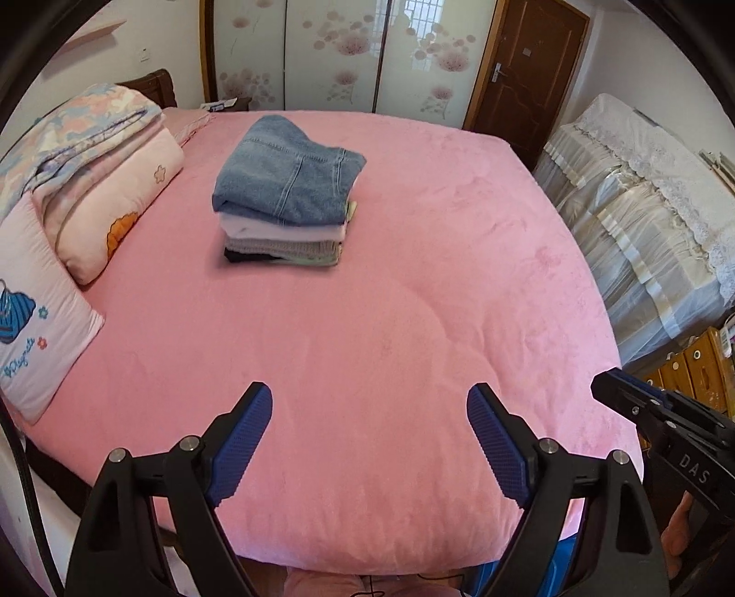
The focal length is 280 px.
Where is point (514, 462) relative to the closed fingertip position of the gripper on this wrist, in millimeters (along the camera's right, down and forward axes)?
(47, 12, -60)

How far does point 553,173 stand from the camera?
138.5 cm

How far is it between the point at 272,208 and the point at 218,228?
274 mm

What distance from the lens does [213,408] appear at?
0.401 m

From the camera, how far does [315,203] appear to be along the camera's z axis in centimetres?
48.9

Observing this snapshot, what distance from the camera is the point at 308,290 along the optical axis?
553mm

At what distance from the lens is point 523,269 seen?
64.2cm

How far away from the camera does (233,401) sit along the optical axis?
41.4 centimetres

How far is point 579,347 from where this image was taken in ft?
1.721

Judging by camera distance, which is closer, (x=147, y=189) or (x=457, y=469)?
(x=457, y=469)

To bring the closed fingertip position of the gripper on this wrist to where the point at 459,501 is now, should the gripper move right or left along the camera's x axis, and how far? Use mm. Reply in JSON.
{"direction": "right", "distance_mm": 148}

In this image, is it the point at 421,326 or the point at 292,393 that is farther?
the point at 421,326

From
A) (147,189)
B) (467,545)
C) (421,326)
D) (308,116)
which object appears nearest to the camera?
(467,545)

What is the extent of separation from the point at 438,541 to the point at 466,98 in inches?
90.91

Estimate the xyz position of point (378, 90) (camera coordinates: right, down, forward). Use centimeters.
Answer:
(8.9, -155.7, 153.9)

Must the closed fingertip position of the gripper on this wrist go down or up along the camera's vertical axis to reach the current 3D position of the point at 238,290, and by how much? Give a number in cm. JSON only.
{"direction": "up", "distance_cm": 7.8}

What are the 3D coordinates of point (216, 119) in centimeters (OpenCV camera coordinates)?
(-81.2, -104.7, 110.8)

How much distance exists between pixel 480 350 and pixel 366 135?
3.242 feet

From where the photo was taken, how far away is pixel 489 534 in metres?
0.322

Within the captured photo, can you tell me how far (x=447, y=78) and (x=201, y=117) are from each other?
5.212ft

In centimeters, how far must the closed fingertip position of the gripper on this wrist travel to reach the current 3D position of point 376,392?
33.5

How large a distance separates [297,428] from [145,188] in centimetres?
82.3

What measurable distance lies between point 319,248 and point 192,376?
1.152 ft

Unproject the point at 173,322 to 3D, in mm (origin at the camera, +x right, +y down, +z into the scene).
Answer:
(-388, 21, 476)

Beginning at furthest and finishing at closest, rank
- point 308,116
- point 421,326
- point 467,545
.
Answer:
point 308,116 > point 421,326 > point 467,545

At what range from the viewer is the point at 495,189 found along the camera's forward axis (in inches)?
34.13

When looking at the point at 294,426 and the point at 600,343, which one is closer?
the point at 294,426
